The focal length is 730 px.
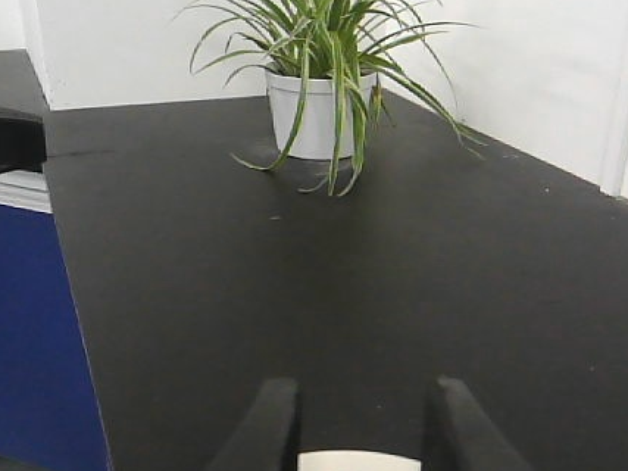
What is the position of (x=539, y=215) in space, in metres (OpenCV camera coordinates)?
(0.294, -0.026, 0.941)

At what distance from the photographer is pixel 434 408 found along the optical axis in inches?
4.35

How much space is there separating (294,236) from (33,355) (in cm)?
72.8

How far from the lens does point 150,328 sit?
68.4 centimetres

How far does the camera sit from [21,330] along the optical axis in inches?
53.39

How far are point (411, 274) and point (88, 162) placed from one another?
57.9cm

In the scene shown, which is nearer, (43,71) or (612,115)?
(612,115)

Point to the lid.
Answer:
(349, 467)

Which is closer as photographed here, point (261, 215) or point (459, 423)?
point (459, 423)

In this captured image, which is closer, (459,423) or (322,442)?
(459,423)

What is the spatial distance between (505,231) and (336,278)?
251 millimetres

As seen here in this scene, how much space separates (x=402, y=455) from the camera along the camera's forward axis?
0.518m

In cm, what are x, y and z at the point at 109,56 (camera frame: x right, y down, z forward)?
(-37.7, -33.1, 139.5)

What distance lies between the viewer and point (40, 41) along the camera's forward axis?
139.2 centimetres

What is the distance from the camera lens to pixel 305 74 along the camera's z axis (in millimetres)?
1056

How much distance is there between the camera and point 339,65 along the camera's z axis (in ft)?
3.341

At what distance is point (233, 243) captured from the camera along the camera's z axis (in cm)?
86.1

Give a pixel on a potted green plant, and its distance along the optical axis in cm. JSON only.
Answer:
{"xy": [318, 56], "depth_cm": 108.8}

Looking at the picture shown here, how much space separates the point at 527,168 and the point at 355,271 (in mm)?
460
